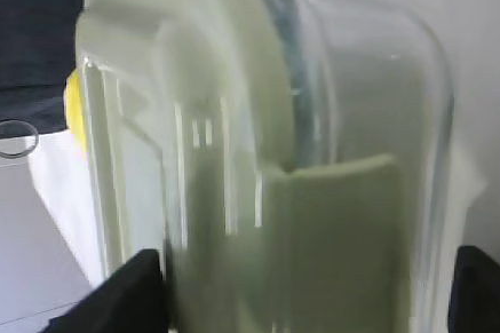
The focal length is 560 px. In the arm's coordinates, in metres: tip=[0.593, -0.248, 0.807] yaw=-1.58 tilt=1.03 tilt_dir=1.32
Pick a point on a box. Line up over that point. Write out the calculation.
Box: at (275, 256)
Going straight down, the gripper lands at: (306, 286)
Error right in the image ≈ 0.023 m (measured parallel to the ground, though from here the point appears left of the landing spot)
Error up in the image ≈ 0.018 m
Image right, in the arm's axes = (cos(yaw), sin(yaw)) = (cos(-1.58), sin(-1.58)) = (-0.009, -1.000)
Image up, in the arm's axes = (-sin(yaw), cos(yaw)) = (1.000, -0.009)
Move = error right · image right + error up · image up = 0.023 · (-0.009, -1.000) + 0.018 · (1.000, -0.009) = (0.018, -0.023) m
New position = tip + move = (0.593, -0.248) + (0.018, -0.023) = (0.611, -0.271) m
Distance to move = √(0.018² + (-0.023)²) = 0.029 m
Already lined up (within 0.02 m)? 0.029 ≥ 0.02, so no
